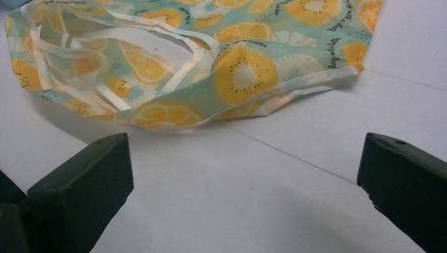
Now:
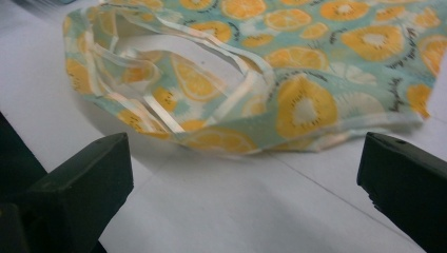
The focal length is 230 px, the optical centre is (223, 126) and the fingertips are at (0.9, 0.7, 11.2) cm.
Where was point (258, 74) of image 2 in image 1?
[205, 50]
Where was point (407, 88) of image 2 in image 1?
[343, 45]
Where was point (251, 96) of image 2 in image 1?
[198, 71]
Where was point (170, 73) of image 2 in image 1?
[121, 61]
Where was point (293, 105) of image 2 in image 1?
[232, 71]
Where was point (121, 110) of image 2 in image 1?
[69, 99]
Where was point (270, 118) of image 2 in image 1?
[209, 85]
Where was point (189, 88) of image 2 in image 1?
[141, 73]
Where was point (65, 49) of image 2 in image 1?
[10, 48]
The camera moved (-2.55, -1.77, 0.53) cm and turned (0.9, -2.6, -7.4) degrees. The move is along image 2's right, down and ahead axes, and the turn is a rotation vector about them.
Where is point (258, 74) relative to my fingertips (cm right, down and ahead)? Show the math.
Match in image 1: (205, 50)
Lens distortion: small
Without the rotation = (205, 50) rotated by (-0.9, 2.6, 7.4) degrees = (225, 53)
Disparity in x = 225 - 258 = -33 px
Pixels from centre = 225 - 223 = 2 px
Depth = (focal length * move right - pixels from centre * move ahead) / disparity = (230 * (-2.55) - 2 * 0.53) / (-33) = (-586.5 - 1.06) / (-33) = -587.56 / (-33) = 17.8 cm
Right of the camera = (x - centre x) * depth / focal length = (258 - 223) * 17.8 / 230 = 2.7 cm
Down from the camera = (y - centre y) * depth / focal length = (74 - 126) * 17.8 / 230 = -4.0 cm
Offset = (right, down, depth) - fingertips = (2.7, -4.0, 17.8) - (0.9, 0.7, 11.2) = (1.8, -4.7, 6.6) cm
Between the fingers? no
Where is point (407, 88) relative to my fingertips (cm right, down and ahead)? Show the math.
Match in image 1: (343, 45)
Lens distortion: small
Without the rotation = (343, 45) rotated by (-0.9, 2.6, 7.4) degrees = (365, 64)
Disparity in x = 365 - 407 = -42 px
Pixels from centre = 365 - 223 = 142 px
Depth = (focal length * move right - pixels from centre * move ahead) / disparity = (230 * (-2.55) - 142 * 0.53) / (-42) = (-586.5 - 75.26) / (-42) = -661.76 / (-42) = 15.8 cm
Right of the camera = (x - centre x) * depth / focal length = (407 - 223) * 15.8 / 230 = 12.6 cm
Down from the camera = (y - centre y) * depth / focal length = (88 - 126) * 15.8 / 230 = -2.6 cm
Offset = (right, down, depth) - fingertips = (12.6, -2.6, 15.8) - (0.9, 0.7, 11.2) = (11.7, -3.3, 4.6) cm
Between the fingers? no
